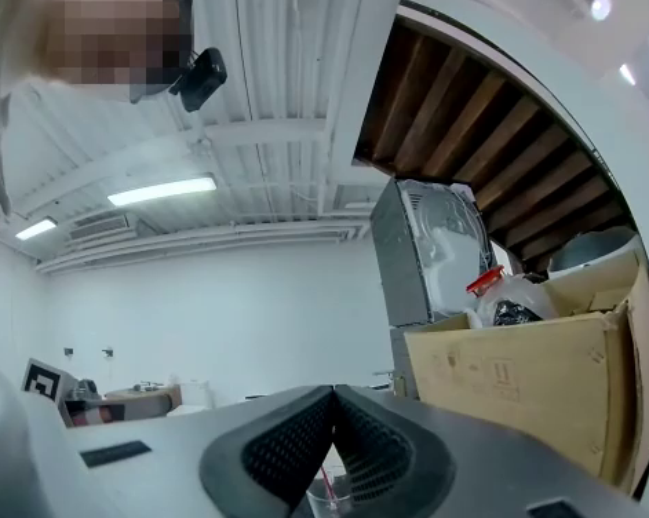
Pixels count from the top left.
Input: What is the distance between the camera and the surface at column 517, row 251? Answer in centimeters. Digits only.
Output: 175.2
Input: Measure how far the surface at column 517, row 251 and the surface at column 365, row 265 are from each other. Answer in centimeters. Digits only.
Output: 197.1
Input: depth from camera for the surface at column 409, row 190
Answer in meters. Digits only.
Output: 1.090
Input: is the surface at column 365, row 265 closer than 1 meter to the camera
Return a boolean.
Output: false
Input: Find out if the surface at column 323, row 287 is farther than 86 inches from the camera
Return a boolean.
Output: true
